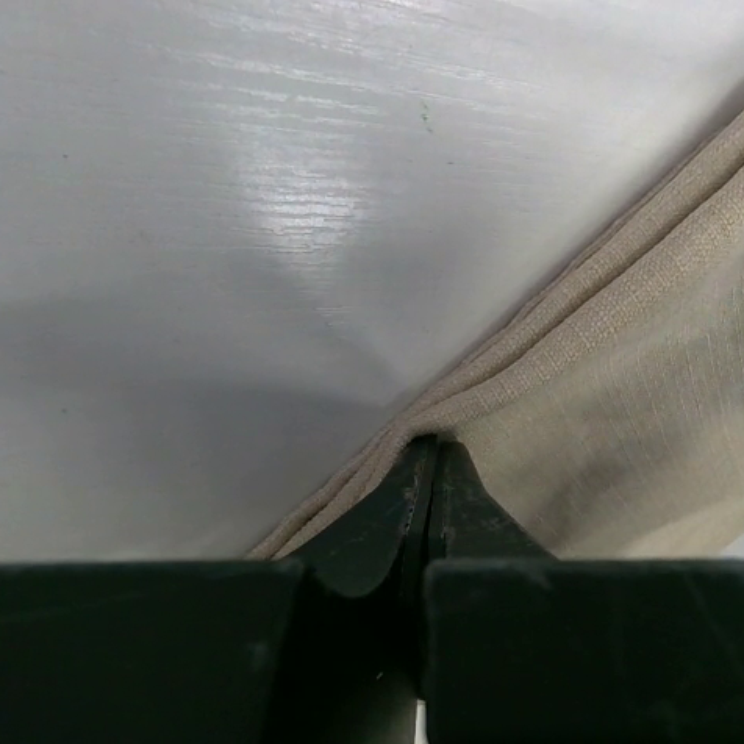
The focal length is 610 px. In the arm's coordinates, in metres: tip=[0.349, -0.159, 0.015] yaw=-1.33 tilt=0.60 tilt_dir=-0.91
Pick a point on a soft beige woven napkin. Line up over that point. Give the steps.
Soft beige woven napkin: at (640, 416)
Where the gripper would land: (429, 438)
Gap right in the image ≈ 0.078 m
Gap up in the image ≈ -0.030 m (measured parallel to the ground, though from here the point appears above the landing spot)
Image right, in the arm's axes = (cos(yaw), sin(yaw)) = (cos(-1.33), sin(-1.33)) = (0.238, -0.971)
Image up, in the arm's axes = (-sin(yaw), cos(yaw)) = (0.971, 0.238)
Move = gap right · image right + gap up · image up = 0.078 · (0.238, -0.971) + (-0.030) · (0.971, 0.238) = (-0.011, -0.083) m
New position = tip + move = (0.349, -0.159) + (-0.011, -0.083) = (0.338, -0.242) m
Length of the move = √((-0.011)² + (-0.083)²) = 0.084 m
Lined up before moving (within 0.02 m)? 0.084 ≥ 0.02, so no
